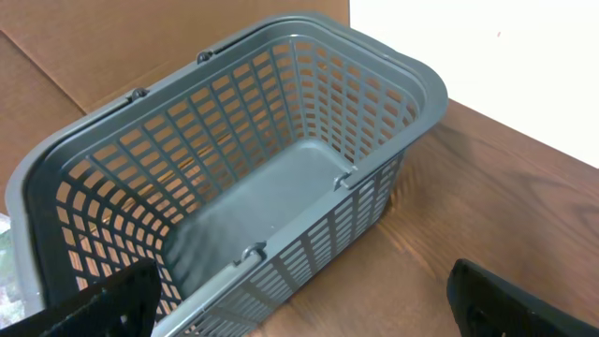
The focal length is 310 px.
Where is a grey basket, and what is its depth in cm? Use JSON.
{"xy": [223, 176], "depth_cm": 54.8}
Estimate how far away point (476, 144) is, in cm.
59.3
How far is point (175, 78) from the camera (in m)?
0.39
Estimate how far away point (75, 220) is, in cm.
37.8
